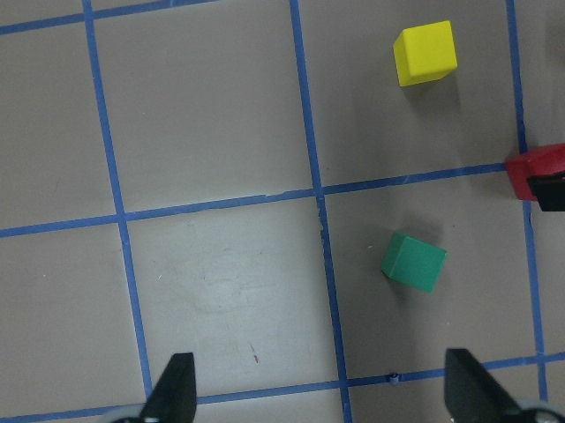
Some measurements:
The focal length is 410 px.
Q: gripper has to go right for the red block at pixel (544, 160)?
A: Yes.
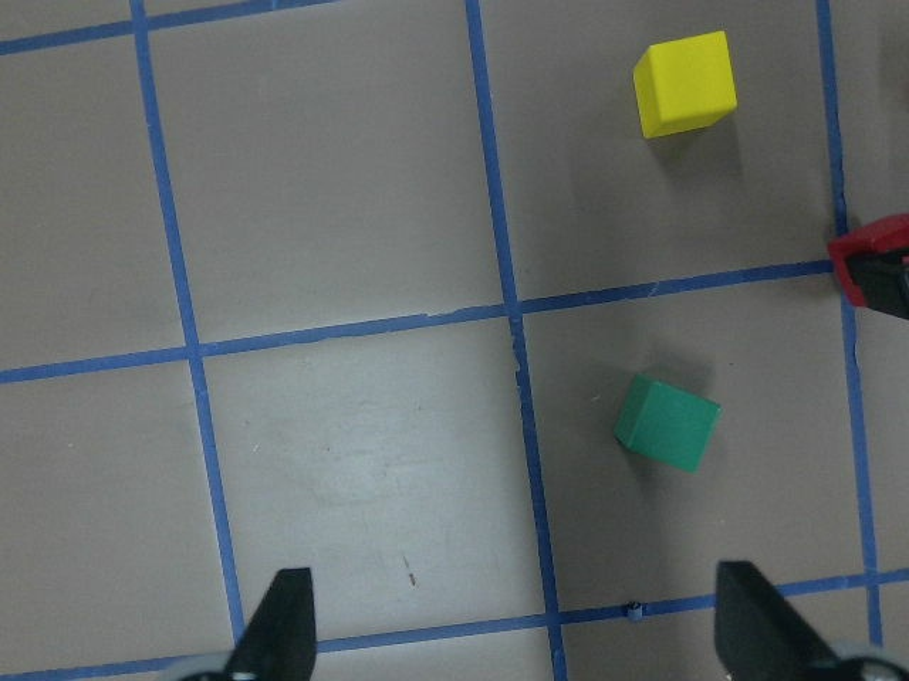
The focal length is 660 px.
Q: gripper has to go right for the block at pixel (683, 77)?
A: Yes.
